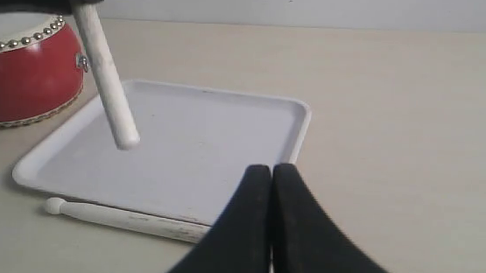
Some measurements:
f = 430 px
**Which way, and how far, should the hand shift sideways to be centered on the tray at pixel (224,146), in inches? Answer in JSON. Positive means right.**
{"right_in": -1.7}

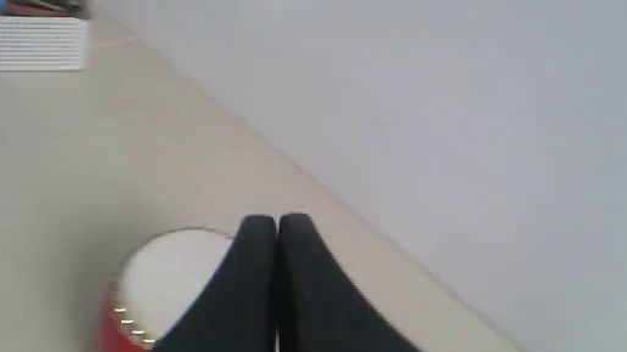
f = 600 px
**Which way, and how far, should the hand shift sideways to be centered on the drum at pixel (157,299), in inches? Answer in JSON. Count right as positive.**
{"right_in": -3.3}

